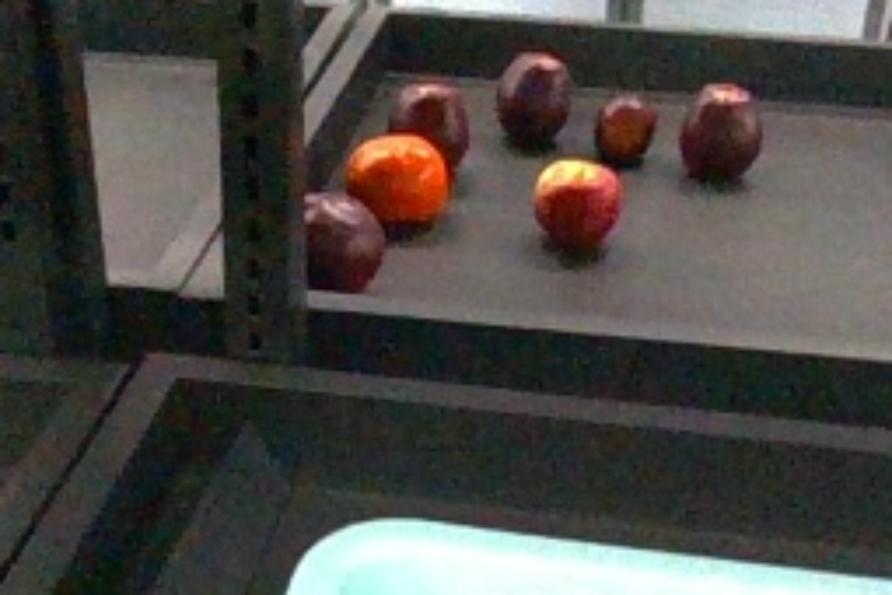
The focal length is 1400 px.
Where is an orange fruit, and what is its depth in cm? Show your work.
Location: (397, 173)
Edge pixels: (365, 143), (437, 215)
Apparent span = √((437 − 365)² + (215 − 143)²) = 102 px
True span ≈ 8.9 cm
Distance from the camera = focal length × true span ÷ apparent span = 1400 × 8.9 ÷ 102 = 122.2 cm
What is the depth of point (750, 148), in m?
1.345
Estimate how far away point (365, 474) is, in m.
0.861
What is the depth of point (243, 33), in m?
0.755
